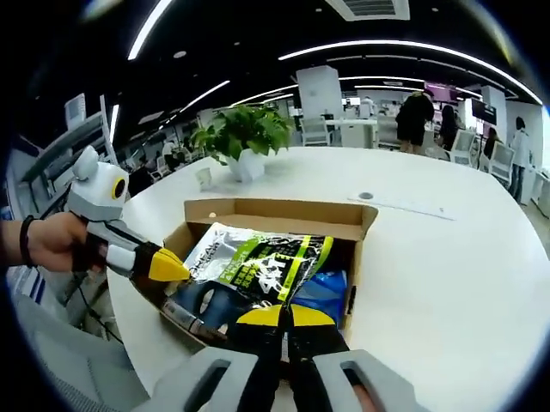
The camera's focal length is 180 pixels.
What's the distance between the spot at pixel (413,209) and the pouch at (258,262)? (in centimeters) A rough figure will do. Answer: 38 centimetres.
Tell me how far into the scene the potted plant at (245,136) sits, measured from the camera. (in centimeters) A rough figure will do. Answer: 56 centimetres.
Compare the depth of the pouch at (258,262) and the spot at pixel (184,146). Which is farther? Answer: The spot at pixel (184,146).
